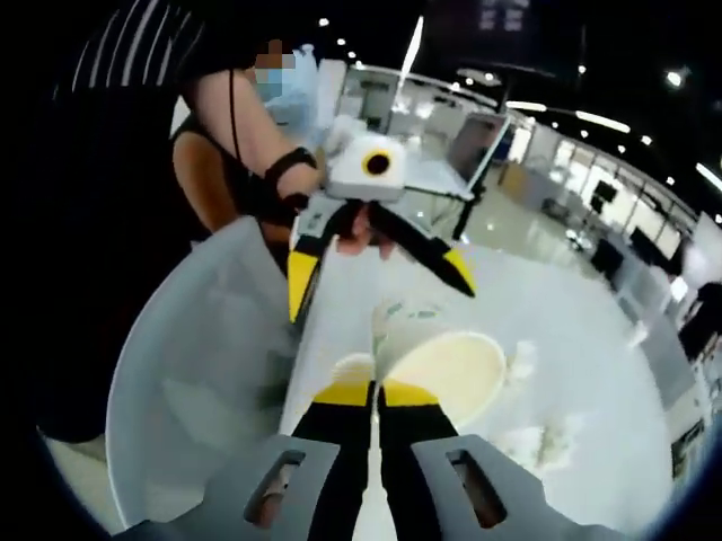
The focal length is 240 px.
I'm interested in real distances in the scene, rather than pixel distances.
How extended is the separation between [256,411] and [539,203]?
5.40m

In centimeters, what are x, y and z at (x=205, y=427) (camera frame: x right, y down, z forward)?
(-17.8, 16.3, 16.7)

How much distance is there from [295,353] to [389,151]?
1.049ft

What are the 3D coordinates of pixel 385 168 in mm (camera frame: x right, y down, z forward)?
(11, -95, 198)

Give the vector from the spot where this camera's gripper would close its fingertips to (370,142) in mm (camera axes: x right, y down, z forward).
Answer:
(-14, -167, 52)

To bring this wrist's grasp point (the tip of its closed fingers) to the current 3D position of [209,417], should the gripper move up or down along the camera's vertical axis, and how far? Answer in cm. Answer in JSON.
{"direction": "down", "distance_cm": 10.0}

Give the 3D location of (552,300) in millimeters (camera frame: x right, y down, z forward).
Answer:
(515, 75, 545)

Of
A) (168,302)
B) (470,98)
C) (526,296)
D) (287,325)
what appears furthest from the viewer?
(470,98)

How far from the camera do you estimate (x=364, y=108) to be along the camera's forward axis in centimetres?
483.7

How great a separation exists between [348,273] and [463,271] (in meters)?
0.30

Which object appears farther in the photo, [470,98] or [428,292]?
[470,98]

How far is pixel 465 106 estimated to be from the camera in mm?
4082

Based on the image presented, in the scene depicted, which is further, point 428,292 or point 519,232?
point 519,232

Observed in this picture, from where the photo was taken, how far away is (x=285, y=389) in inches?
11.83

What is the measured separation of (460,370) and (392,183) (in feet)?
0.57

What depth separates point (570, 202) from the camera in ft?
11.66

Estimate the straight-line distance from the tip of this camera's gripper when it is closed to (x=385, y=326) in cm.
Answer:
3.0

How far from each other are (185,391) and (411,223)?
29.3 cm

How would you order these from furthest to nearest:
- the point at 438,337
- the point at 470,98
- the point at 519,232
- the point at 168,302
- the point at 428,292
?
the point at 470,98, the point at 519,232, the point at 428,292, the point at 168,302, the point at 438,337

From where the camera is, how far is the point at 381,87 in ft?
14.49

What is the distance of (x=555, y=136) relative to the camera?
3293mm

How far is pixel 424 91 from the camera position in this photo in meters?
4.18

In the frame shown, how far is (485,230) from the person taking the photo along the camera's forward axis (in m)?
2.83

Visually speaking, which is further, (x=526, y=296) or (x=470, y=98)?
(x=470, y=98)

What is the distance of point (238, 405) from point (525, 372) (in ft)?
1.26

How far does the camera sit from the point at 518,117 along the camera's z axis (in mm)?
3586

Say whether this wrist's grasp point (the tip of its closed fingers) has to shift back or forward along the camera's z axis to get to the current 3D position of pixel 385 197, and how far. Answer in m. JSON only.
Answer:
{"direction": "forward", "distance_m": 0.101}
